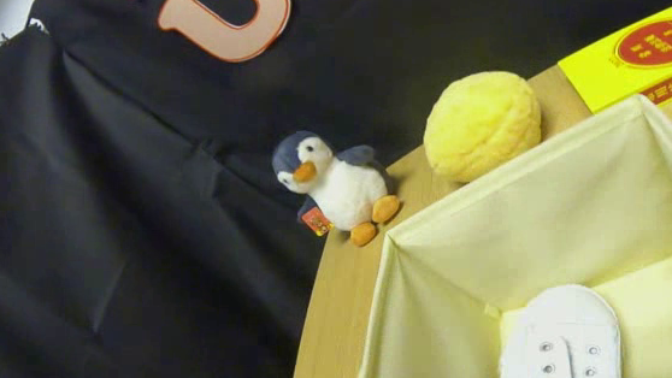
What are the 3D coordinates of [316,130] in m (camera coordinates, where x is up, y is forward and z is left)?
(0.157, 0.934, 0.052)

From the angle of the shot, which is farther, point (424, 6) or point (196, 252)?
point (196, 252)

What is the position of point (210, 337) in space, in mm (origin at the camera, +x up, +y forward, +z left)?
(-384, 861, 327)

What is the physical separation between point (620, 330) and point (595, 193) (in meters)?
0.123

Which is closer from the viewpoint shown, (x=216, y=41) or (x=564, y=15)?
(x=564, y=15)

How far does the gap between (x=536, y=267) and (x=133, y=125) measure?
1.074 m

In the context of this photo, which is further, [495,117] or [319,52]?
[319,52]

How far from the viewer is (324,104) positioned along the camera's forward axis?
0.872m

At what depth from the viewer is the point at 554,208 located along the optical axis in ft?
0.684

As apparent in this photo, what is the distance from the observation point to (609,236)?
0.210 m

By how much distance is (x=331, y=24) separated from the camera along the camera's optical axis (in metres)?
0.724

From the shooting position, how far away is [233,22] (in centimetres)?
77.4

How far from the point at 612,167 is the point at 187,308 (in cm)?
92.7

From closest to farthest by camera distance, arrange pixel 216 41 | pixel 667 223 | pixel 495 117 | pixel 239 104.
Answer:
pixel 667 223
pixel 495 117
pixel 216 41
pixel 239 104

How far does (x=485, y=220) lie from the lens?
0.762 ft

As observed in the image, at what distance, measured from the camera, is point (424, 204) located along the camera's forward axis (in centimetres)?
57.2

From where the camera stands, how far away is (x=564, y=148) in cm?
18.1

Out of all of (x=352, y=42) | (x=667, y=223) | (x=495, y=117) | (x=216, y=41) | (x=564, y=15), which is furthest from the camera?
(x=216, y=41)

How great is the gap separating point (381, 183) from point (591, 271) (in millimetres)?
428

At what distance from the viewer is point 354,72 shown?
0.791 metres

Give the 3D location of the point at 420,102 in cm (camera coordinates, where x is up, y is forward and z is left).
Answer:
(20.7, 79.4, -16.6)

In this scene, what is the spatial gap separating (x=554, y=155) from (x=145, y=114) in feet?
3.562

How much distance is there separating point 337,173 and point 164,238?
22.07 inches
